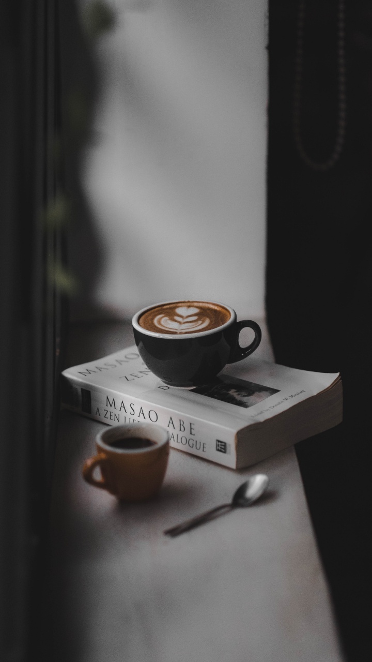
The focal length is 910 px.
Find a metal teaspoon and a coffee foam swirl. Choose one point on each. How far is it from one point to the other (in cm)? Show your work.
Metal teaspoon: pixel (237, 501), depth ≈ 74.7 cm
Coffee foam swirl: pixel (184, 318), depth ≈ 89.4 cm
Difference across the image ≈ 15.9 cm
Depth difference = 89.4 - 74.7 = 14.7 cm
Total distance = √(difference across the image² + depth difference²) = √(15.9² + 14.7²) = 21.7 cm
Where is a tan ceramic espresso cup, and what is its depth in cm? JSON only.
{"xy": [129, 461], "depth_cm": 72.7}
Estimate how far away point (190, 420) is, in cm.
80.0
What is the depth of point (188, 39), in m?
1.080
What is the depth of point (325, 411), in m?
0.845
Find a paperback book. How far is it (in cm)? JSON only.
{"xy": [212, 407], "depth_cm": 81.4}
